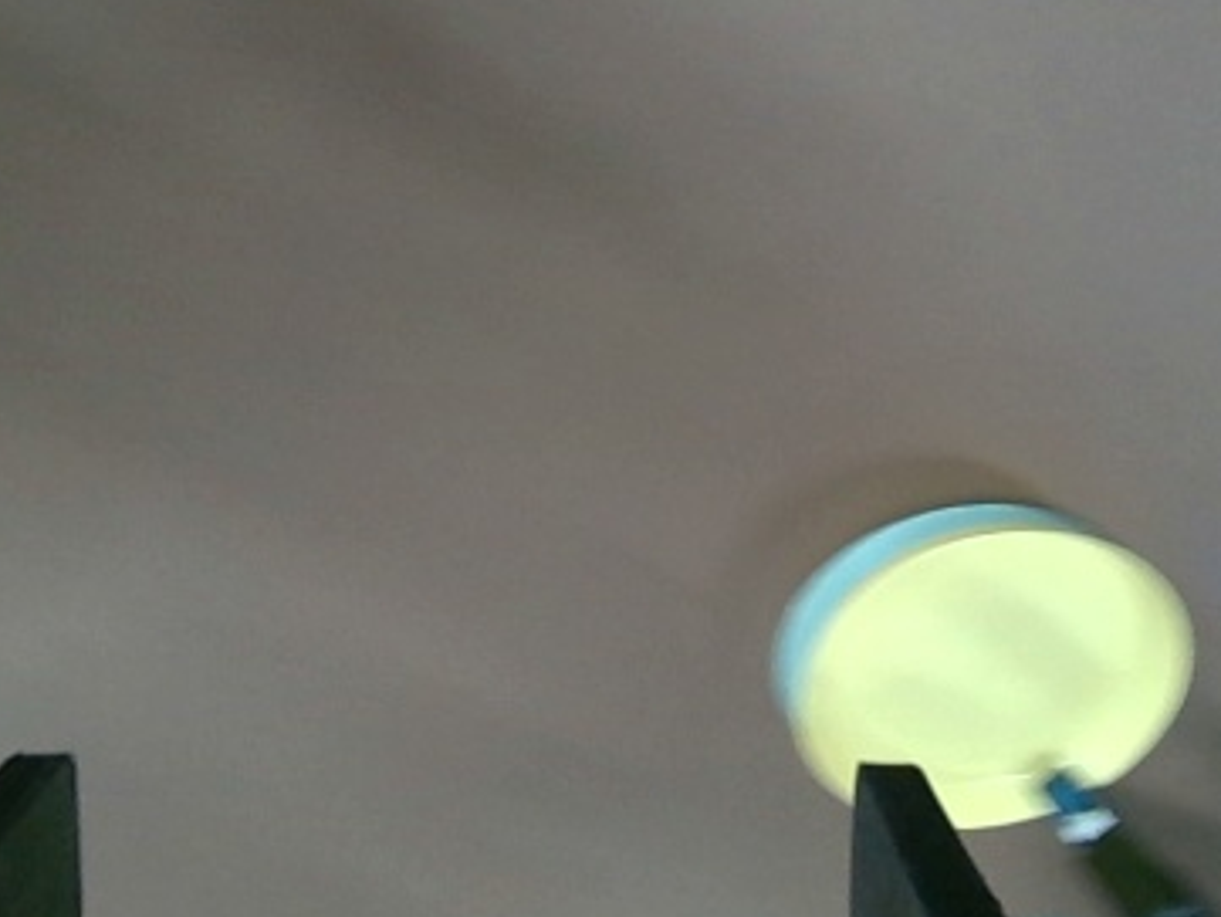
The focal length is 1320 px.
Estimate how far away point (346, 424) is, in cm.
58.9
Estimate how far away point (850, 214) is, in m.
0.554
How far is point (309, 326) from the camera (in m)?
0.566
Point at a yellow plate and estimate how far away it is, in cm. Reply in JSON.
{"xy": [996, 647], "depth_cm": 63.9}
